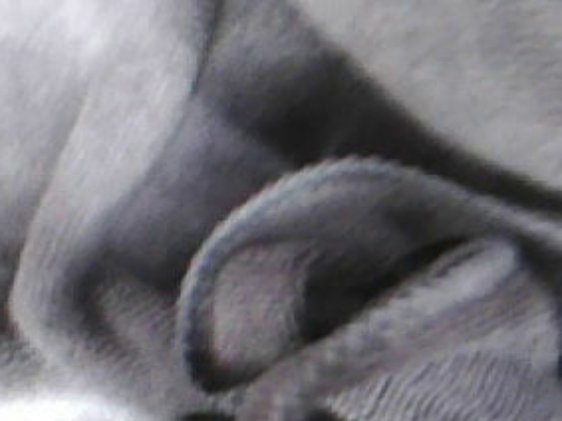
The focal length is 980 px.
Give the depth of the surface at (233, 300) relative to the camera. Use a full sentence.
Answer:
From the viewpoint of this photo, the surface at (233, 300) is 0.156m away.
Estimate how far from the lens the surface at (340, 237) is. Tell me briefly.
Answer:
The camera depth at the surface at (340, 237) is 0.151m.
Estimate how far from the lens the surface at (237, 193) is. Use a full sentence.
Answer:
By my estimate, the surface at (237, 193) is 0.155m from the camera.
Looking at this photo, what's the depth of the surface at (561, 338)? Use a full sentence.
Answer:
The camera's distance to the surface at (561, 338) comes out to 0.144m.
Does the camera see the surface at (173, 344) from a shorter distance than the surface at (507, 171)?
Answer:
no
